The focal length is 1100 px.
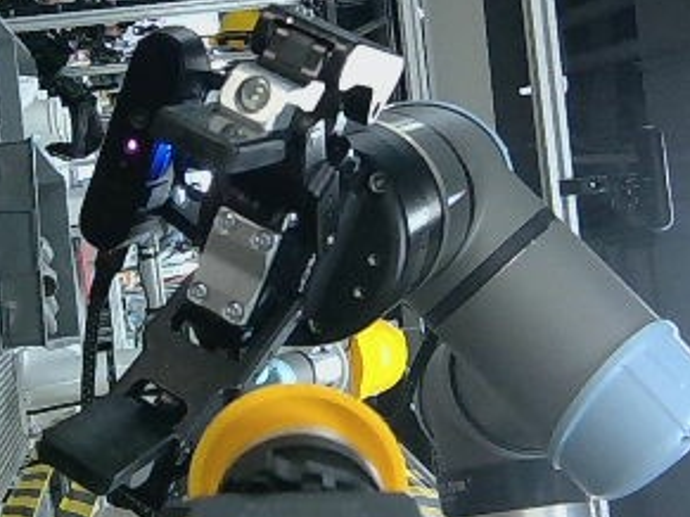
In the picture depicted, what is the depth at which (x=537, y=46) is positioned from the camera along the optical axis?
139.8 cm

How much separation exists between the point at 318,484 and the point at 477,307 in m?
0.281

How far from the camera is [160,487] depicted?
1.134ft

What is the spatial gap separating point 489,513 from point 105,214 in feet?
0.901

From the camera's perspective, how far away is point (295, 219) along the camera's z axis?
1.124 ft

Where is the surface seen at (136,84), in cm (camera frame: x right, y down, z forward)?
(-6.9, -5.8, 35.6)

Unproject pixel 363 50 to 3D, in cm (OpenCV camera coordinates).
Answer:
(0.6, -6.4, 34.2)

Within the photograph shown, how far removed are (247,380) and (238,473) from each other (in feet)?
0.544

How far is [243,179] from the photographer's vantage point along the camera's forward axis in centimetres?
34.3

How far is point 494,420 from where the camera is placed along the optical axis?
1.761 ft

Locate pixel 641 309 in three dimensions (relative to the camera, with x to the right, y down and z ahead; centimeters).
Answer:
(11.9, 2.0, 46.3)

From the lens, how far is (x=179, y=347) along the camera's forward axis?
35.5 centimetres

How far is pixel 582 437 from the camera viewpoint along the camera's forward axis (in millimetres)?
458

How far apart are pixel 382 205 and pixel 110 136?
0.307 feet

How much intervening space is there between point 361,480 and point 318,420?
0.016 metres

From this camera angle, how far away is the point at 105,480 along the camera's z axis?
1.096 ft

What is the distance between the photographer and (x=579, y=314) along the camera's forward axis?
450mm
